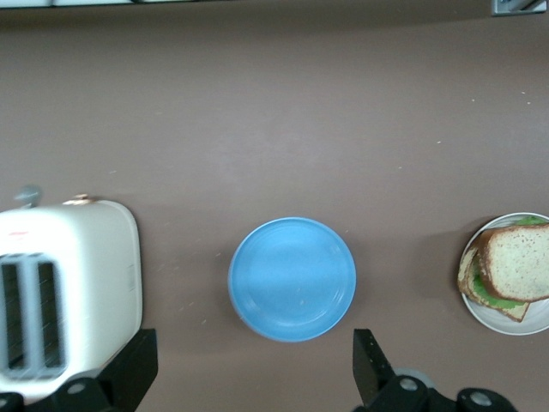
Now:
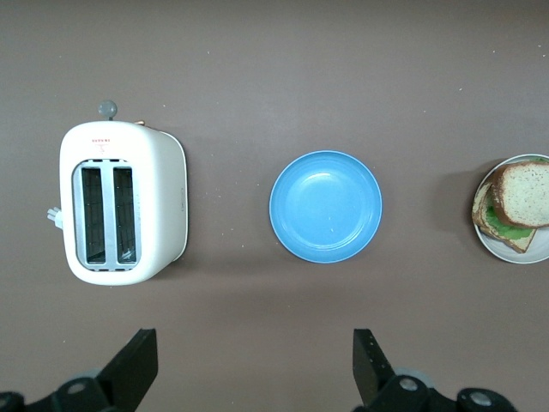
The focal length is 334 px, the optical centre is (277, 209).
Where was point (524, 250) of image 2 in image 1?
[520, 319]
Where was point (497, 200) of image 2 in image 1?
[483, 272]
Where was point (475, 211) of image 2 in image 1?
[461, 280]
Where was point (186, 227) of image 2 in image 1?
[139, 304]
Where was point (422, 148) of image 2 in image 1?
[399, 208]
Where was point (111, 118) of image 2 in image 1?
[33, 204]
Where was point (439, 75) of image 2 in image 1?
[414, 128]
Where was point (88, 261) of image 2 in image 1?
[11, 366]
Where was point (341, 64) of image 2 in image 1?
[305, 120]
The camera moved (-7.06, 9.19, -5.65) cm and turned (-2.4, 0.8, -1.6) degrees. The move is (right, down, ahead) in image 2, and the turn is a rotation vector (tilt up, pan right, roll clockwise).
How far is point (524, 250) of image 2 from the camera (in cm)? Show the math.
In image 1: (520, 319)
Lens distortion: small
Corrected for the turn = (520, 319) rotated by (2.4, -0.8, 1.6) degrees = (507, 309)
Shift in y = 309 − 250 = 59 px
Pixels from centre = 309 − 209 = 100 px
Depth = (focal length × move down − pixels from centre × move ahead) / shift = (334 × 9.19 − 100 × (-5.65)) / 59 = (3069.46 − (-565)) / 59 = 3634.46 / 59 = 61.6 cm
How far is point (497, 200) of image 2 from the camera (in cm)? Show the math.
In image 1: (483, 272)
Lens distortion: small
Corrected for the turn = (483, 272) rotated by (2.4, -0.8, 1.6) degrees = (474, 263)
Shift in y = 263 − 200 = 63 px
Pixels from centre = 263 − 209 = 54 px
Depth = (focal length × move down − pixels from centre × move ahead) / shift = (334 × 9.19 − 54 × (-5.65)) / 63 = (3069.46 − (-305.1)) / 63 = 3374.56 / 63 = 53.6 cm
